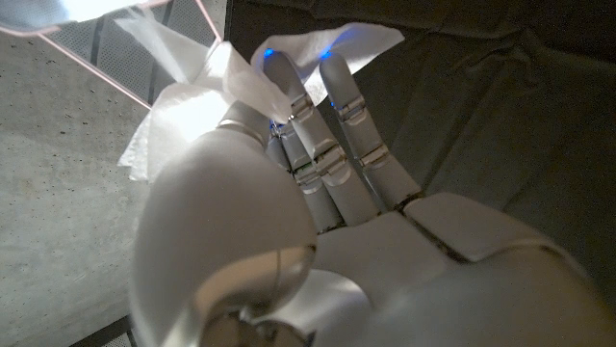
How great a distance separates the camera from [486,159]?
1.079ft

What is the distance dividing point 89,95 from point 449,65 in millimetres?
890

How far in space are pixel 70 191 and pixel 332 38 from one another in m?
0.99

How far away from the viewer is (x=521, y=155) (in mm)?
304

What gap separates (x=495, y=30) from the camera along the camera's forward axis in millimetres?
304

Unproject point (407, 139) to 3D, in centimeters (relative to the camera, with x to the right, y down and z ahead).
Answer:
(19.4, -6.8, 39.8)

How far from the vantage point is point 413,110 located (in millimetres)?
385

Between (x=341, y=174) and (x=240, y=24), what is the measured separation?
728 mm

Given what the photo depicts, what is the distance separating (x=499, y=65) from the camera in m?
0.31

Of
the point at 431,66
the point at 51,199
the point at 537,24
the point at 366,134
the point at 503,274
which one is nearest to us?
the point at 503,274

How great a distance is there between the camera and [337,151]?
106mm

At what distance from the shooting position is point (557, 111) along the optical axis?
0.28 meters

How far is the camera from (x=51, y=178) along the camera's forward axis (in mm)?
660

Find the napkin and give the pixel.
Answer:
(188, 92)

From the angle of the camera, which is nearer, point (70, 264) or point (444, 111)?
point (444, 111)

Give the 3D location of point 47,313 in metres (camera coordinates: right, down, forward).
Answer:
(-1.011, 0.488, 0.848)

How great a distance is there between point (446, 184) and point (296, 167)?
35.3 cm

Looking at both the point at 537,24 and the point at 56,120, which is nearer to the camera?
the point at 537,24
